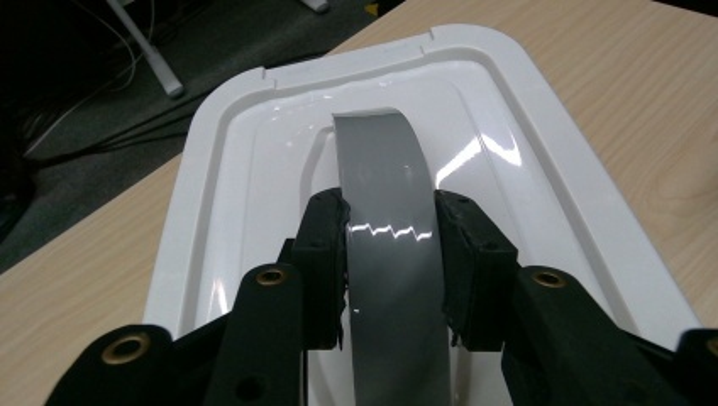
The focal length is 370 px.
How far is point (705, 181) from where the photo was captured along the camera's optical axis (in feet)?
0.852

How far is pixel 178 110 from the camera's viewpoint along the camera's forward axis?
4.805ft

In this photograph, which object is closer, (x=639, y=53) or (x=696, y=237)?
(x=696, y=237)

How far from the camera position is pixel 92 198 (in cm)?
127.2

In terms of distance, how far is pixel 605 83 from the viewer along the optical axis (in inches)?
12.85

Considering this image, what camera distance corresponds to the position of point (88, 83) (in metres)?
1.642

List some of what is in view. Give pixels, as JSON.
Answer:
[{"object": "glossy white lid", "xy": [542, 144]}, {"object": "curved grey handle", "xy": [381, 170]}]

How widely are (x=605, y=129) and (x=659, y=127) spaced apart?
0.128 feet

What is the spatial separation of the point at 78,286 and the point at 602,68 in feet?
1.650

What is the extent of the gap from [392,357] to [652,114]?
32.8cm

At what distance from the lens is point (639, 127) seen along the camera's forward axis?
11.62 inches

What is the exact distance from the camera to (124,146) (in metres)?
1.403

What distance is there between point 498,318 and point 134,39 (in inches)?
83.66

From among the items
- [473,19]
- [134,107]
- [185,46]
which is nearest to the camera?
[473,19]

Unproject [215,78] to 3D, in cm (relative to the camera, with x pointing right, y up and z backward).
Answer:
(-59.8, 52.4, -154.6)

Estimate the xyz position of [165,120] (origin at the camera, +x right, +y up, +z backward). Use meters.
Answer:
(-0.761, 0.322, -1.444)

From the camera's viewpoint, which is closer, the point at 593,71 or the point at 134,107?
the point at 593,71

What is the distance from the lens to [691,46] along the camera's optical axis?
0.332 meters
